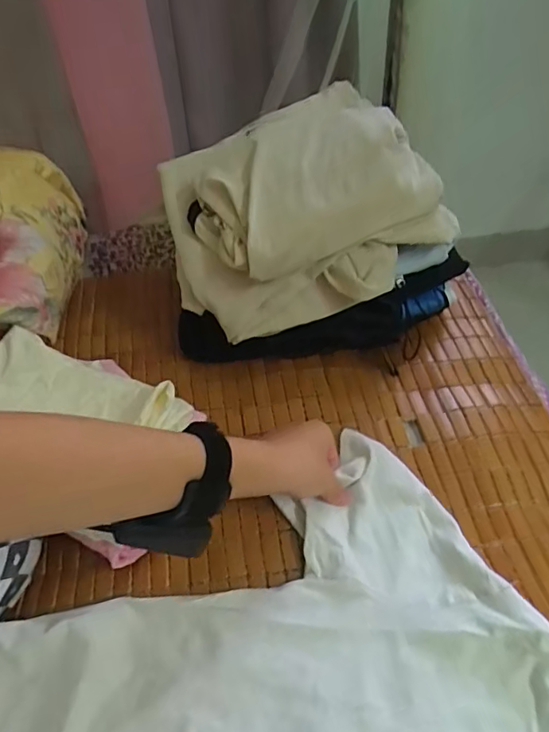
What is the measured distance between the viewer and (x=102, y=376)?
0.516m

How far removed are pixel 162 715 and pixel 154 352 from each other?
34.7 centimetres

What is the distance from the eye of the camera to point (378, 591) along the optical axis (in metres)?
0.426

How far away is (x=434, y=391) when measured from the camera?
0.571m

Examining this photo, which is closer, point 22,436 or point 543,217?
point 22,436

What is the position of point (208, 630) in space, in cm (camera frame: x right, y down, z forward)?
(-5.1, 20.7, 41.0)

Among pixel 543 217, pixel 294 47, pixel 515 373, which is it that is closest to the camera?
pixel 515 373

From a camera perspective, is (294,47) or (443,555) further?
(294,47)

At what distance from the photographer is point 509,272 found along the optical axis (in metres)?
1.405

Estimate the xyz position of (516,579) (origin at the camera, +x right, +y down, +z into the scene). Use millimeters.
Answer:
(209, 184, 453)

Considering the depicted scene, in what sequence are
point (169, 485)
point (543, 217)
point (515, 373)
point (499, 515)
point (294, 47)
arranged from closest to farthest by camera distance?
point (169, 485), point (499, 515), point (515, 373), point (294, 47), point (543, 217)

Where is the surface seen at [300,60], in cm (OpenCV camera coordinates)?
(3.7, -44.1, 75.7)

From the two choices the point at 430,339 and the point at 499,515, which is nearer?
the point at 499,515

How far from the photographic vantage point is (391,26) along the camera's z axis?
786 millimetres

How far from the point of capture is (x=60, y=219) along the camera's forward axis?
591mm

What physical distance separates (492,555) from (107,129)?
2.389 feet

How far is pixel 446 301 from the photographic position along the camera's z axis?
2.055ft

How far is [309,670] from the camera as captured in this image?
39.3cm

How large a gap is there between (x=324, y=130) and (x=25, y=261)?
33.1 cm

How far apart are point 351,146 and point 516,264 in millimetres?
1068

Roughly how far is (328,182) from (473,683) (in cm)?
43.1

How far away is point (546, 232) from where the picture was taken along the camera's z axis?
4.645ft

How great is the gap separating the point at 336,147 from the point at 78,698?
1.686ft
